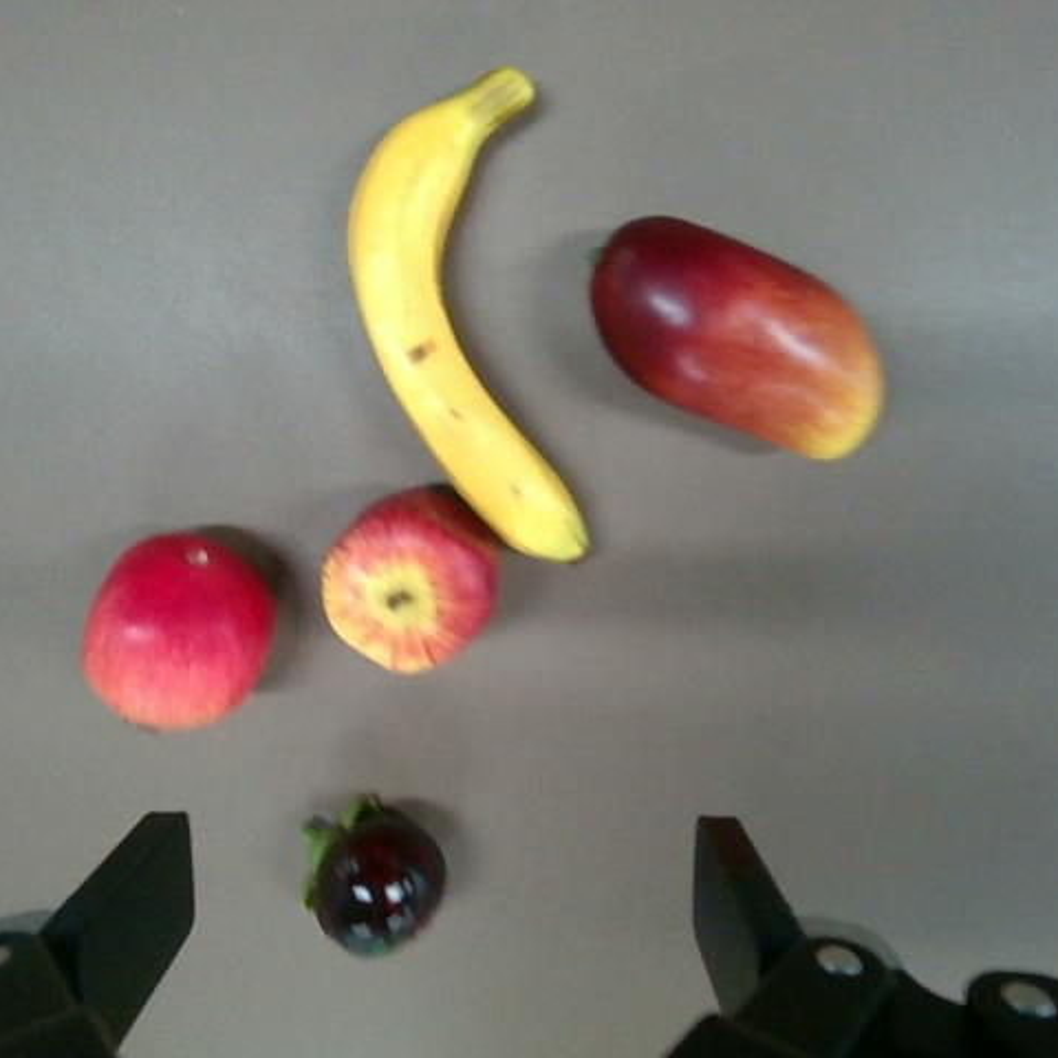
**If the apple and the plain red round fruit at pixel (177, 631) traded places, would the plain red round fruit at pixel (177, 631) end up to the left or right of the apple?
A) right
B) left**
A)

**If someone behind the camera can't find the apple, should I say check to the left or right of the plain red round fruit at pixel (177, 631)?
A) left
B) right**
B)

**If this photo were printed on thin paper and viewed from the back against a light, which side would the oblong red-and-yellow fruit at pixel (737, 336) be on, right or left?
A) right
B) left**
B)

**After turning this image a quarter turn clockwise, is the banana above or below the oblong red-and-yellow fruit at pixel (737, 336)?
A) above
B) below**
A)

